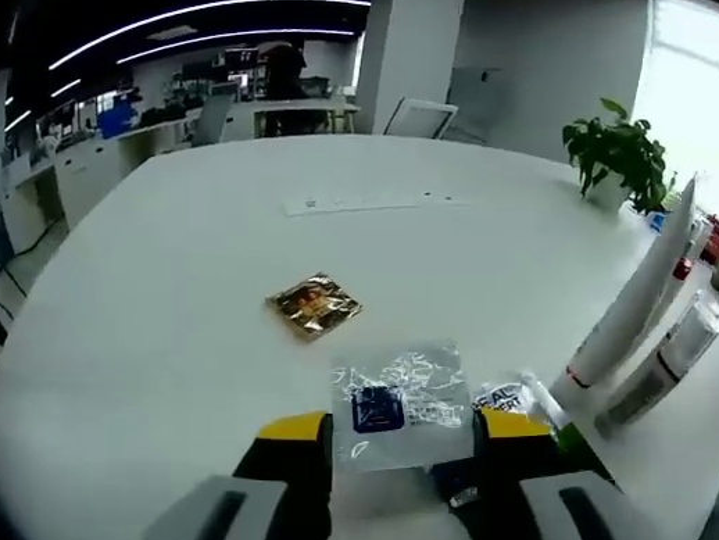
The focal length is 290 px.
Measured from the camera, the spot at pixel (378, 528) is 11.1cm away.
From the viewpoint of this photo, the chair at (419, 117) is 106.6cm away.
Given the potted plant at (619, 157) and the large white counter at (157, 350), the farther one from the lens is the potted plant.
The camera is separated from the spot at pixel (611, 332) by 12.5cm.
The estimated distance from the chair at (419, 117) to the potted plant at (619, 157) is 78.3cm.
